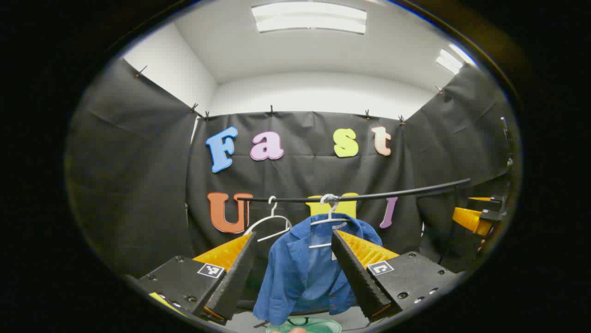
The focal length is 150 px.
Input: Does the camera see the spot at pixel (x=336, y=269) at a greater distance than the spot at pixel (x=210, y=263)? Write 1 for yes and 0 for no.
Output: 1
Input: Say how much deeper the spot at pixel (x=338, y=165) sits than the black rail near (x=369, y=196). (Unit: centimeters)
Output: about 52.9 cm
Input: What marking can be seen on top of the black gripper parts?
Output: Each has a small square black-and-white marker on it.
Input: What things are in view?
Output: Colourful letters, black curtains, a rail, hangers, a blue garment, gripper jaws and ceiling lights.
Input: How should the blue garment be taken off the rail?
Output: Lift its hanger by the hook until it clears the rail, without pulling on the fabric.
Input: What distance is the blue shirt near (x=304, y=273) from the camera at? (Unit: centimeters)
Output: about 32.1 cm
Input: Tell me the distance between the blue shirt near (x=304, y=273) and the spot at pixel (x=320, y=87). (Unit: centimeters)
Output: about 216.4 cm
